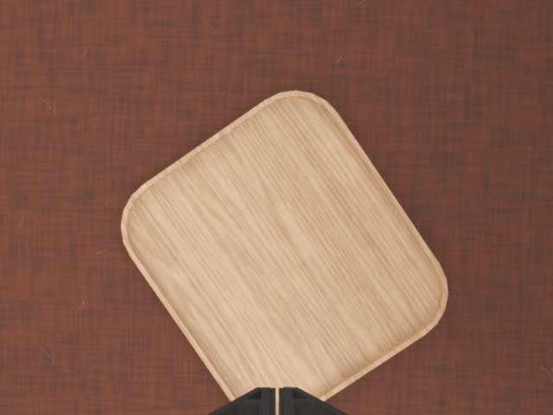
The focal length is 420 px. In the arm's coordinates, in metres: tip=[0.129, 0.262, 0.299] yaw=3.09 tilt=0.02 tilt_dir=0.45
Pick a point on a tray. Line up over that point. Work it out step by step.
Tray: at (284, 252)
Going straight down, the gripper lands at: (282, 261)
Gap right in the picture ≈ 0.003 m
Gap up in the picture ≈ 0.008 m
Picture right, in the arm's axes = (cos(yaw), sin(yaw)) = (cos(3.09), sin(3.09)) = (-0.999, 0.052)
Picture up, in the arm's axes = (-sin(yaw), cos(yaw)) = (-0.052, -0.999)
Move = gap right × picture right + gap up × picture up = 0.003 × (-0.999, 0.052) + 0.008 × (-0.052, -0.999) = (-0.003, -0.008) m
Goal = tip + move = (0.129, 0.262) + (-0.003, -0.008) = (0.126, 0.254) m
Distance to move = √((-0.003)² + (-0.008)²) = 0.009 m
Lined up before the move (within 0.02 m)? 0.009 < 0.02, so yes
